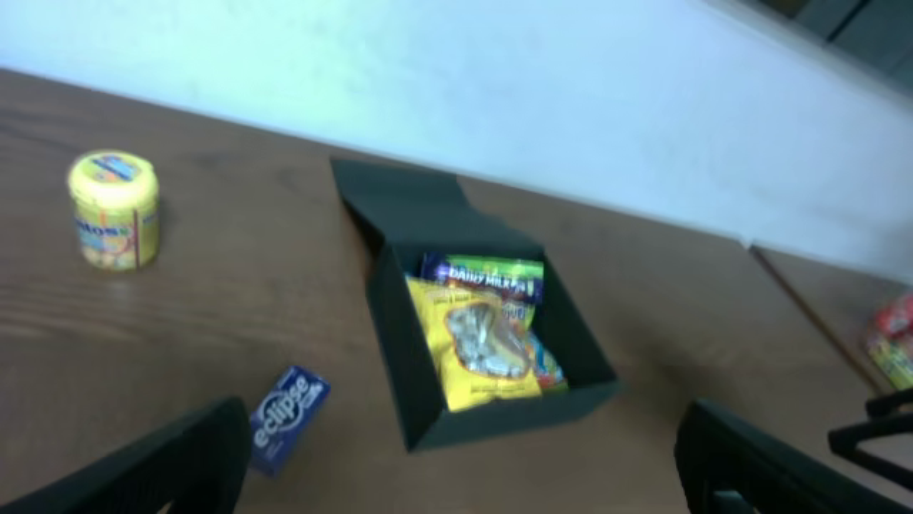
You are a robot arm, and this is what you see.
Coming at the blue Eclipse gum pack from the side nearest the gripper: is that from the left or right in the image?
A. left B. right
B. right

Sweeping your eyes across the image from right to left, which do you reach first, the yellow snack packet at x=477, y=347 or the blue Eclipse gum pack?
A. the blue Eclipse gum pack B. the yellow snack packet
B. the yellow snack packet

